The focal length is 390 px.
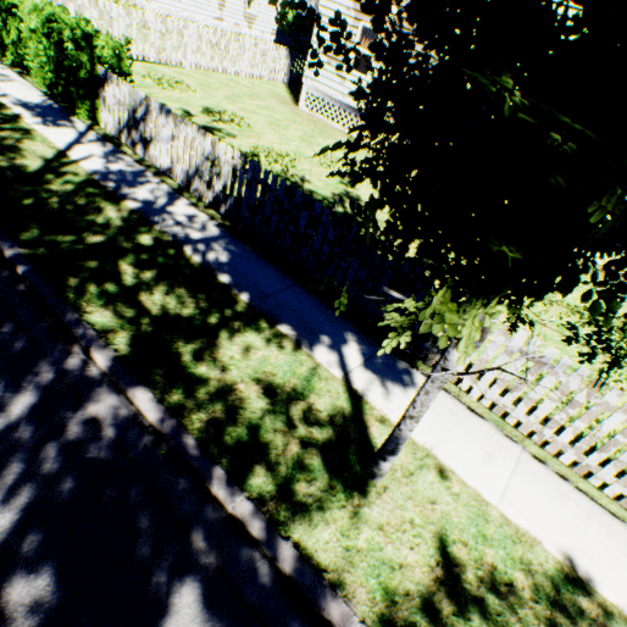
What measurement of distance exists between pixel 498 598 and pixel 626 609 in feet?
4.67

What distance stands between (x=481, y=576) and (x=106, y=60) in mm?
11291

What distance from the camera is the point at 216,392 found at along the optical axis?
4.23m

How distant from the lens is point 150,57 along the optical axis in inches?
645

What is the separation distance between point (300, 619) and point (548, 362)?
12.8ft

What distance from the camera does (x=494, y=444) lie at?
15.6 ft

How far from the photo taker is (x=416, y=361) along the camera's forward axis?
5.67 meters

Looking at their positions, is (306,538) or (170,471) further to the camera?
(170,471)

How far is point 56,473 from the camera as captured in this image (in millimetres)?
3234

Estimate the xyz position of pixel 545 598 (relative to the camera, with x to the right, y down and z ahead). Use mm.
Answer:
(2142, 2633, 3364)

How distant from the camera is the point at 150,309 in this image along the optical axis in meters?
5.00

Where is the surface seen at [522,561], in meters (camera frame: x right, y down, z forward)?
(2.04, 2.43, 3.59)

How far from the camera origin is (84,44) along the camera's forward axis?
8.53 m

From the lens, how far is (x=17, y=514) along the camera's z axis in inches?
115

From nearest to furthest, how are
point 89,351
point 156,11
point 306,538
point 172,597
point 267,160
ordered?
point 172,597, point 306,538, point 89,351, point 267,160, point 156,11

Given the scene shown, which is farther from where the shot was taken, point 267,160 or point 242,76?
point 242,76

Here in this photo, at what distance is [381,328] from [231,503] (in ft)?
12.3

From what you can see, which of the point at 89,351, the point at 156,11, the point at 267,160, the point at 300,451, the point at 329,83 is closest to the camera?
the point at 300,451

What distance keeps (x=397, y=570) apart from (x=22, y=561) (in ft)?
9.50

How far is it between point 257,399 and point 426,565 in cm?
230

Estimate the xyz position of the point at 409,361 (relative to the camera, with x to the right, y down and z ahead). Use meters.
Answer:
(1.40, 0.73, 5.63)

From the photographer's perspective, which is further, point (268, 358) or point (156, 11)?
point (156, 11)

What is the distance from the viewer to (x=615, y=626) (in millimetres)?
3324
